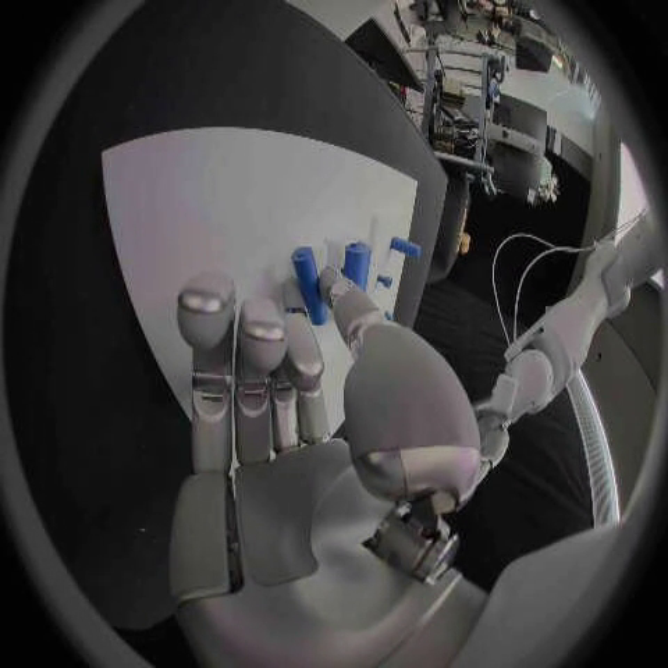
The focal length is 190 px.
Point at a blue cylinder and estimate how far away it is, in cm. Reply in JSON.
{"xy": [302, 258], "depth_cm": 11.9}
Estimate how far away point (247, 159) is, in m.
0.079
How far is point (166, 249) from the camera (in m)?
0.067
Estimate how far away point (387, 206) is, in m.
0.210
